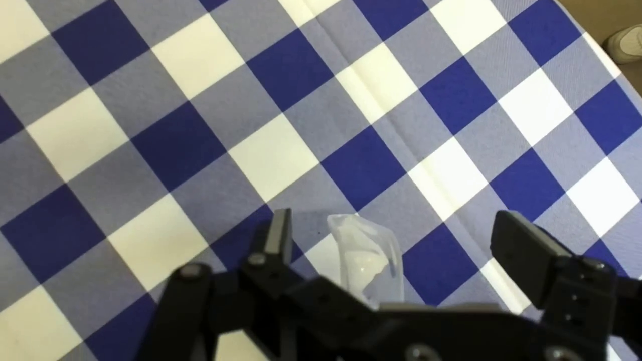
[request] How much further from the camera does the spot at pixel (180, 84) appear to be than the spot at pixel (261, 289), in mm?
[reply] 136 mm
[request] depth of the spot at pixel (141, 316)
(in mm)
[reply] 221 mm
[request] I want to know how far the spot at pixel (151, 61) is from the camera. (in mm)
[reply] 239 mm
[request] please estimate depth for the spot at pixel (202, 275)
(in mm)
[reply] 107 mm
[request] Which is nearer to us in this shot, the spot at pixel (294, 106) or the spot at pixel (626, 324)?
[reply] The spot at pixel (626, 324)
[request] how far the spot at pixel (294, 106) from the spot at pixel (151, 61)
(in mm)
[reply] 97 mm
